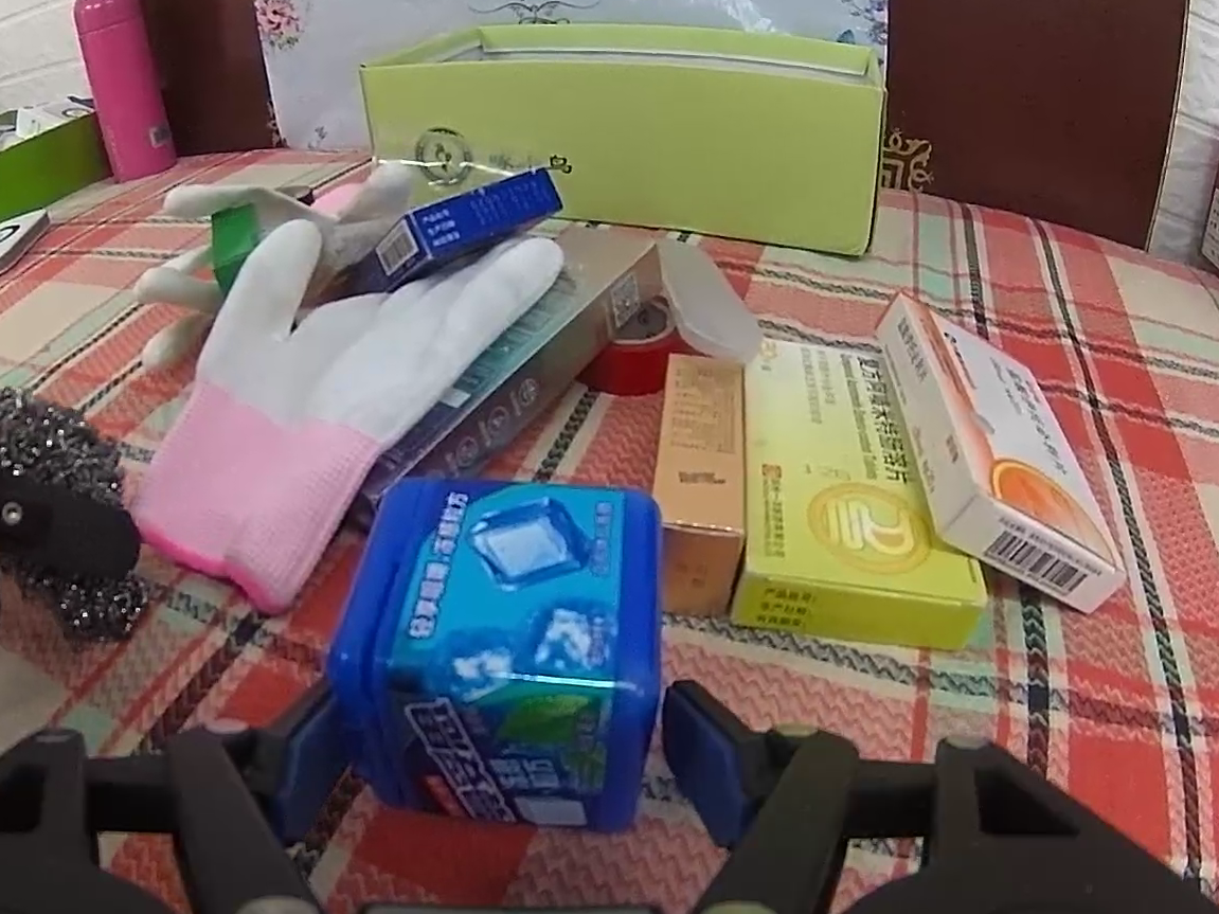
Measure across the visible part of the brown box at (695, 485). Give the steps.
Actual size ≈ 2.4 cm
Edge pixels: (653, 485), (744, 485)
Size in pixels = 744 − 653 = 91 px
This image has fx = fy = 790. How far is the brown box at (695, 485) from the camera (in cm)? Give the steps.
Distance = focal length × actual size / size in pixels = 790 × 2.4 / 91 = 20.8 cm
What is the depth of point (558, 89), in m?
0.357
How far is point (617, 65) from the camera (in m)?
0.337
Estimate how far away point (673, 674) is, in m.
0.187
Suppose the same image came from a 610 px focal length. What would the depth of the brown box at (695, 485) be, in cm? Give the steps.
Distance = focal length × actual size / size in pixels = 610 × 2.4 / 91 = 16.1 cm
